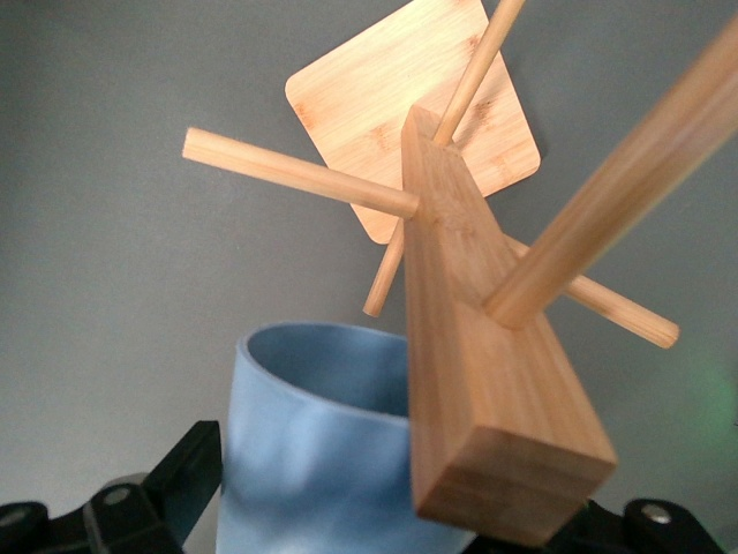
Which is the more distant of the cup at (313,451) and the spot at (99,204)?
The spot at (99,204)

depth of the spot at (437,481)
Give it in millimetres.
82 millimeters

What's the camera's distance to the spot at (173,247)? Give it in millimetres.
449 millimeters

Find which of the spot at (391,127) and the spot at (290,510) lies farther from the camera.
The spot at (391,127)

